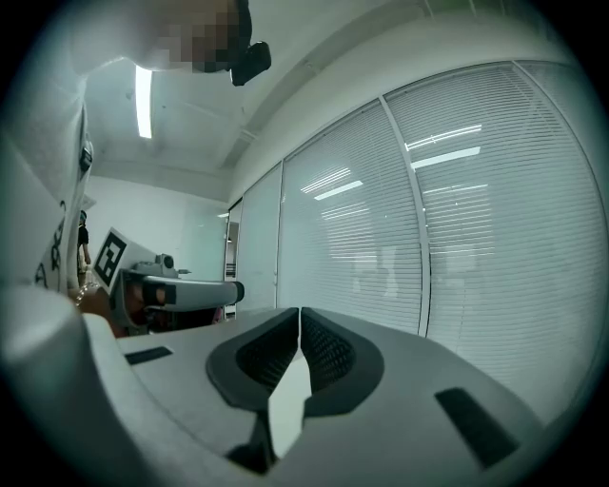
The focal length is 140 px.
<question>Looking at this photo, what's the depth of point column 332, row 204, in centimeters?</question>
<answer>93.4 centimeters.</answer>
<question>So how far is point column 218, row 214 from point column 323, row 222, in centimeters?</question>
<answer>254.0 centimeters.</answer>
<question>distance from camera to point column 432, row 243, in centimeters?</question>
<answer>50.3 centimeters.</answer>
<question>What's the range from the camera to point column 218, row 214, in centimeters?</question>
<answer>263.7 centimeters.</answer>
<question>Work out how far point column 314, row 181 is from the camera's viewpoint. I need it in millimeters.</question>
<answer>1078 millimeters.</answer>
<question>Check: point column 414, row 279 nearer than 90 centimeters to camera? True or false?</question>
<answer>True.</answer>
